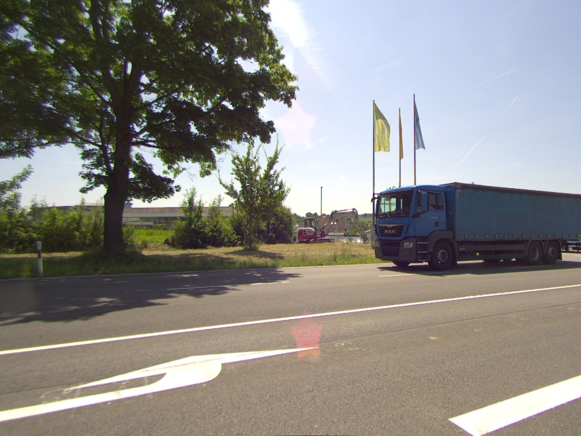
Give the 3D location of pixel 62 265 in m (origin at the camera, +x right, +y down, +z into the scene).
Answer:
(-7.07, 1.41, 11.66)

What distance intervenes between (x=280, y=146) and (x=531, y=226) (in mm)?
13314

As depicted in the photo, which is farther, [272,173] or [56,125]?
[272,173]

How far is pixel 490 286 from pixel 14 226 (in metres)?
25.3

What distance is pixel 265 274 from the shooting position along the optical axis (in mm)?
10500

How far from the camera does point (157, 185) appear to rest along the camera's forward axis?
15.1 m

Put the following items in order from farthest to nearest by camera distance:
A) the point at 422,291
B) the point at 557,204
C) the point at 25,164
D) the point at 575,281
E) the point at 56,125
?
the point at 25,164 → the point at 557,204 → the point at 56,125 → the point at 575,281 → the point at 422,291

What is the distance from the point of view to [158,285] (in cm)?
860

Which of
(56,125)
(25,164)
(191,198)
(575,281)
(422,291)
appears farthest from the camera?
(191,198)

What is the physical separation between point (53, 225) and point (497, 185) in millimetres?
24834

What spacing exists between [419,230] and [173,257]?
993cm

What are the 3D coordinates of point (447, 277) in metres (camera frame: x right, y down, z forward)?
(4.34, 1.59, 9.62)

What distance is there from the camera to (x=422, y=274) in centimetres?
1068

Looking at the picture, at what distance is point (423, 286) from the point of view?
26.6ft

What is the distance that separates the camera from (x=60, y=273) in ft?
36.9

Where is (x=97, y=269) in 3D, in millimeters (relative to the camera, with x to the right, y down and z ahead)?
(-6260, 1614, 12131)

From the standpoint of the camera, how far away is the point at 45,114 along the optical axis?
13499 mm

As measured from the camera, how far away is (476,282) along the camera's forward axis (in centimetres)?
881

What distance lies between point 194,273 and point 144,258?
4.96 meters

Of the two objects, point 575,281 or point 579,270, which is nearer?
point 575,281

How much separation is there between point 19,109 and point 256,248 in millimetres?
11850

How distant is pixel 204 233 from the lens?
30.6 meters
